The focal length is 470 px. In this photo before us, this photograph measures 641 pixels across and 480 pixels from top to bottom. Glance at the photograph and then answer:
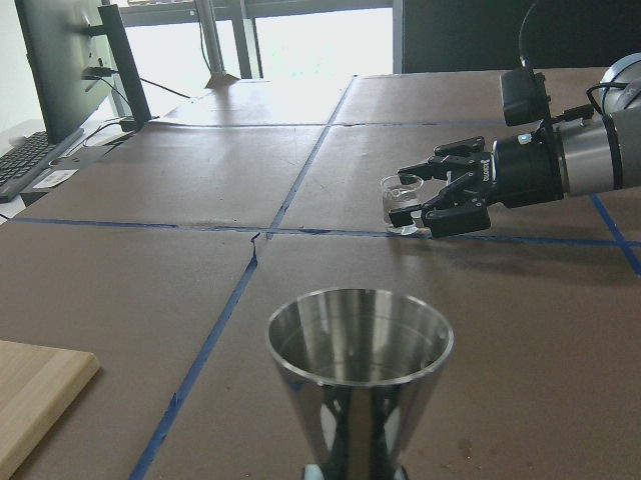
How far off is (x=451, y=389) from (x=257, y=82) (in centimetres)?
108.7

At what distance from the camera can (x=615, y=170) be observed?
0.410 meters

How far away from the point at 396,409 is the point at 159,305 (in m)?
0.374

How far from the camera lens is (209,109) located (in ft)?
3.534

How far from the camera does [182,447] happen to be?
0.336 metres

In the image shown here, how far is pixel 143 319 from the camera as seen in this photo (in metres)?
0.461

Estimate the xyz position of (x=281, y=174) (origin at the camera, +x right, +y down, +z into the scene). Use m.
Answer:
(-0.061, -0.108, 0.734)

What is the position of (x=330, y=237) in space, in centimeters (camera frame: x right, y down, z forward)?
(1.1, -0.6, 56.4)

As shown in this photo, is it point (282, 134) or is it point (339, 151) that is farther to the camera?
point (282, 134)

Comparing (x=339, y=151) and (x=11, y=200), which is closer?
(x=339, y=151)

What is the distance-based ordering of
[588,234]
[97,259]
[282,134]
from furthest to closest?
[282,134] > [97,259] > [588,234]

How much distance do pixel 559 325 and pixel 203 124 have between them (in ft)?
2.634

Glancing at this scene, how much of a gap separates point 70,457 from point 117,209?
412 mm

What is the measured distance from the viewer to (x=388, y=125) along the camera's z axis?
89.0 cm

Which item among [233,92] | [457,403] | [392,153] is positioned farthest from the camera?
[233,92]

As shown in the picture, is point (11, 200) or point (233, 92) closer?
point (11, 200)

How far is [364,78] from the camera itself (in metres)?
1.214

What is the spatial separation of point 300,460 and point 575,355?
0.236 metres

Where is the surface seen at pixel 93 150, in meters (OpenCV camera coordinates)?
(-0.487, -0.198, 0.998)

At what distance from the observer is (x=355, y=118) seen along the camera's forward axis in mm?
941

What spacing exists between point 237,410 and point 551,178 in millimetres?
343

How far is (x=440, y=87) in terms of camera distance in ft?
3.552

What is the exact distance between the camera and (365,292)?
19.3cm
